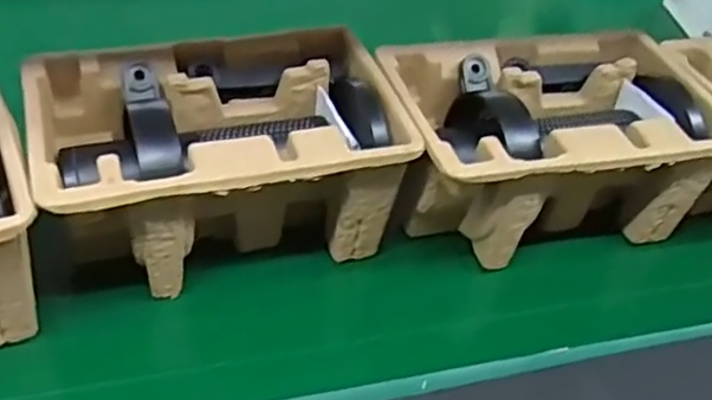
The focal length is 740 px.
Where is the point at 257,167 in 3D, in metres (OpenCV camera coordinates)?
(-0.056, -0.019, 0.420)

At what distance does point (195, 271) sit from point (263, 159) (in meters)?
0.119

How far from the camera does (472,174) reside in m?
0.439

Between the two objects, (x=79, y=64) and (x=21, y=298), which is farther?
(x=79, y=64)

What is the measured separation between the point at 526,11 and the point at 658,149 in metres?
0.862

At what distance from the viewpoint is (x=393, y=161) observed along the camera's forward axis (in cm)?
44.6

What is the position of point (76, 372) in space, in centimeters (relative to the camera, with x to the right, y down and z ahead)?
(-18.0, 11.1, 47.4)

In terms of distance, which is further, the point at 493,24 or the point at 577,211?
the point at 493,24

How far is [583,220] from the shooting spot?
1.848ft

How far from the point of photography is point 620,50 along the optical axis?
0.566 m

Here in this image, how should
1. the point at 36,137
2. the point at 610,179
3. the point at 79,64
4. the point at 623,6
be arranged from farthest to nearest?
1. the point at 623,6
2. the point at 610,179
3. the point at 79,64
4. the point at 36,137

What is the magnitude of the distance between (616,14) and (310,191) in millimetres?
781

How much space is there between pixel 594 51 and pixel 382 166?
23.0 centimetres

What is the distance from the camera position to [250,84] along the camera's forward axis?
510 mm

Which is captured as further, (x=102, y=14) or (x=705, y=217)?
(x=102, y=14)

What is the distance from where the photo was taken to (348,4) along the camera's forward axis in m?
1.445

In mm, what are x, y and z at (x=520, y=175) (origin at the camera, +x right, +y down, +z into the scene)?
(97, -14, 437)

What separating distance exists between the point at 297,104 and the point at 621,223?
26.1cm

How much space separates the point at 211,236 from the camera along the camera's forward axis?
1.690 feet

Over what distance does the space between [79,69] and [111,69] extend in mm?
20

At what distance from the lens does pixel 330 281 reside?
534 millimetres

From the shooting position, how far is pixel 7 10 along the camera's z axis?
3.384ft

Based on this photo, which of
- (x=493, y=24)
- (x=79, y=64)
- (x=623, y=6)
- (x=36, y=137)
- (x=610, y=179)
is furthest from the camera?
(x=493, y=24)
